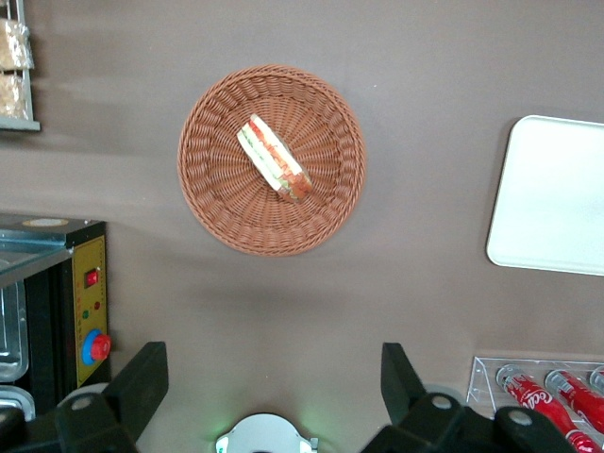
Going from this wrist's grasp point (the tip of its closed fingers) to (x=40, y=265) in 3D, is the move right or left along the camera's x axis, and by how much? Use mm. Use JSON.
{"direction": "left", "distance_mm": 322}

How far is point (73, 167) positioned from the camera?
0.611 meters

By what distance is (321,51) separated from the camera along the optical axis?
58.9 centimetres

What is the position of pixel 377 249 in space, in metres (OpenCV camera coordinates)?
(0.130, 0.033, 0.656)

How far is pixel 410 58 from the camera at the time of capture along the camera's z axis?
595 millimetres

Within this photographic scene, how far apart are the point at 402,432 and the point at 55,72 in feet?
2.354

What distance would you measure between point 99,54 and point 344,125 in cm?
40.7

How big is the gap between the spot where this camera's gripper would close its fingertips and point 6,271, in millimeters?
402

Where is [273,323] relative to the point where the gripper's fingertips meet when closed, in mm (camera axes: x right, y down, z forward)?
(-46, 117, 513)

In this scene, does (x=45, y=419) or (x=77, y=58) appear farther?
(x=77, y=58)

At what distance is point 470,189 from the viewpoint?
640mm

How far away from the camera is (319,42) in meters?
0.587

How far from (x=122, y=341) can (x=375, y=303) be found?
18.64 inches

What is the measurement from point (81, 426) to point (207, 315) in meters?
0.597

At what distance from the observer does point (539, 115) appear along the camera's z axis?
24.33 inches

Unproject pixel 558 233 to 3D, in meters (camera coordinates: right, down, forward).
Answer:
(0.460, 0.004, 0.660)

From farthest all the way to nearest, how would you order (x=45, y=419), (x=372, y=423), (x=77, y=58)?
(x=372, y=423) > (x=77, y=58) > (x=45, y=419)

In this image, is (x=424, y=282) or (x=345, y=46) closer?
(x=345, y=46)

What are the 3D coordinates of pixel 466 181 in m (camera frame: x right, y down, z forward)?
(0.283, -0.087, 0.637)

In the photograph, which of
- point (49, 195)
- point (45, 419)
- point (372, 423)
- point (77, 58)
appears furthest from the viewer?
point (372, 423)

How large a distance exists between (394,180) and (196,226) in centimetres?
35.1

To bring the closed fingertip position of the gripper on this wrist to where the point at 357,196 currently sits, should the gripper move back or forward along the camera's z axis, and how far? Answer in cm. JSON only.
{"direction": "forward", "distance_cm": 41.9}

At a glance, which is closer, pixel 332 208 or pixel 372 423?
pixel 332 208

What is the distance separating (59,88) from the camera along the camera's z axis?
587 millimetres

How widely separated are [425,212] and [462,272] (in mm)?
135

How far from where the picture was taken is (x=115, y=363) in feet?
2.240

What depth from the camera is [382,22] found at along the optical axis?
1.916ft
